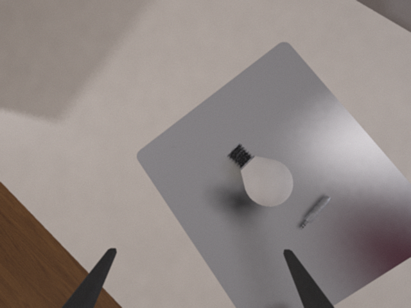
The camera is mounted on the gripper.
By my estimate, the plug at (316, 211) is 28.2 centimetres from the camera.
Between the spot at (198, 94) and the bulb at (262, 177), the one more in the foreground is the bulb at (262, 177).
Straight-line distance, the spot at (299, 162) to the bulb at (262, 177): 8.0 centimetres.
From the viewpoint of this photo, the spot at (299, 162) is 29.8 centimetres away.
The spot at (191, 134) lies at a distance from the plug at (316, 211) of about 19.4 centimetres.
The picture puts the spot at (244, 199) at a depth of 30.6 centimetres.
